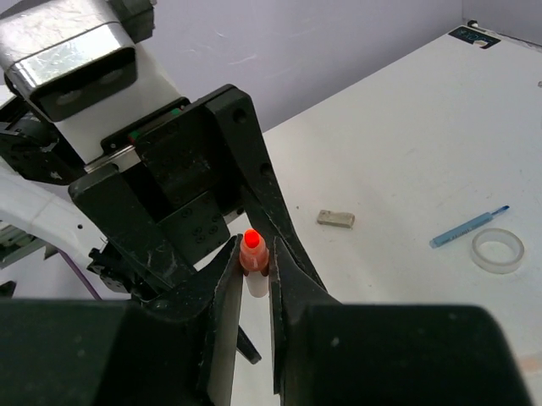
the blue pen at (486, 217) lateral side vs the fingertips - Right
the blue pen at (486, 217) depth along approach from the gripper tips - 170 mm
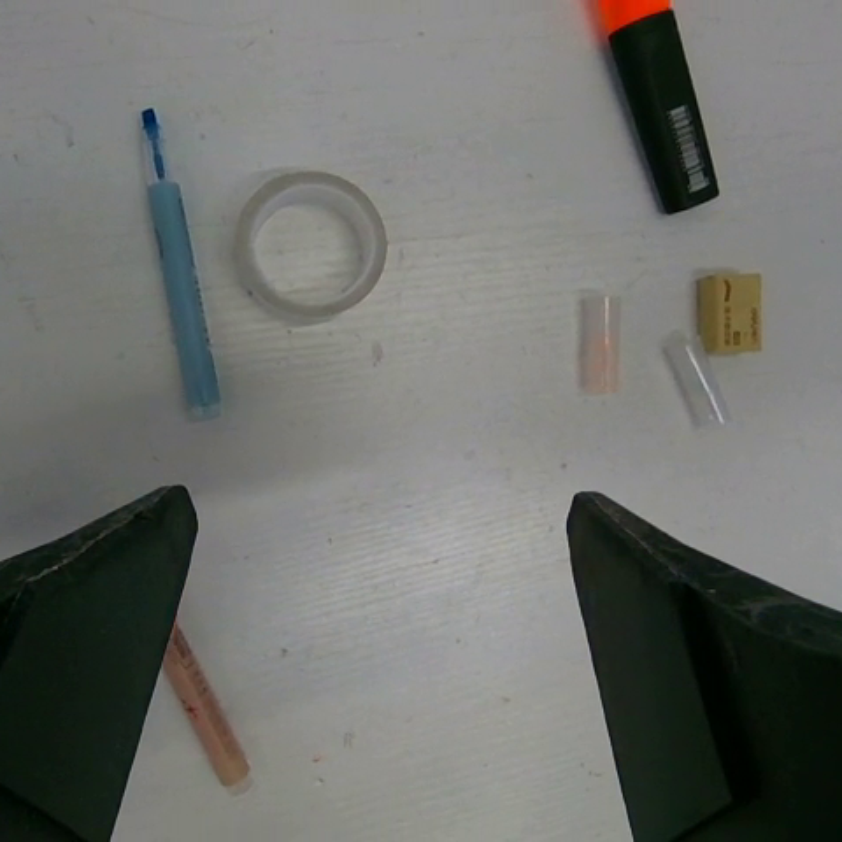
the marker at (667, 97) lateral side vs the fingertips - Right
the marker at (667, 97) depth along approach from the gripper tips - 185 mm
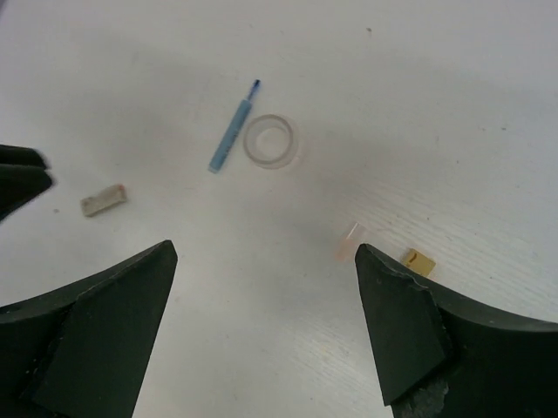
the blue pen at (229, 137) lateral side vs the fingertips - Left
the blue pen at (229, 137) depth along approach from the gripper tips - 201 mm
